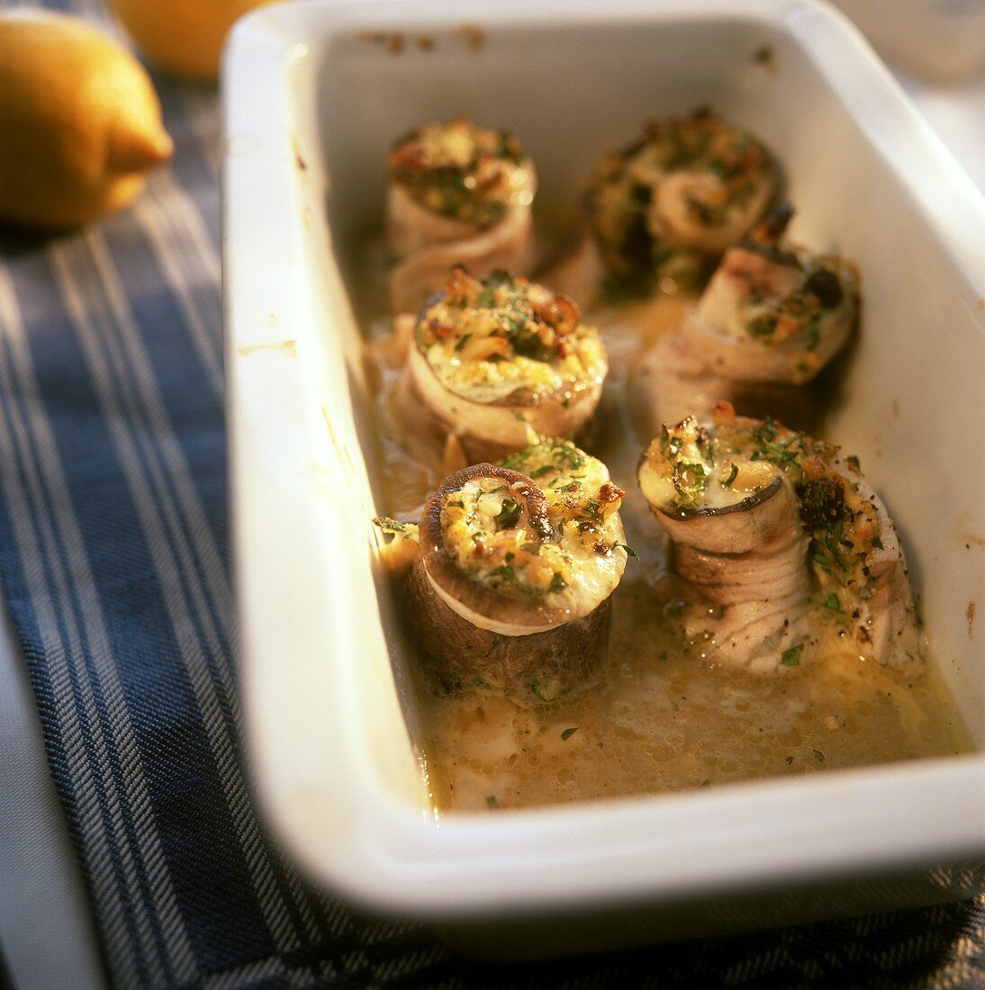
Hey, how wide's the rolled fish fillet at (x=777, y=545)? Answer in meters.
Maybe 0.050 meters.
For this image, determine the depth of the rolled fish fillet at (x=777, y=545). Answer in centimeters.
That's 32.0 centimeters.
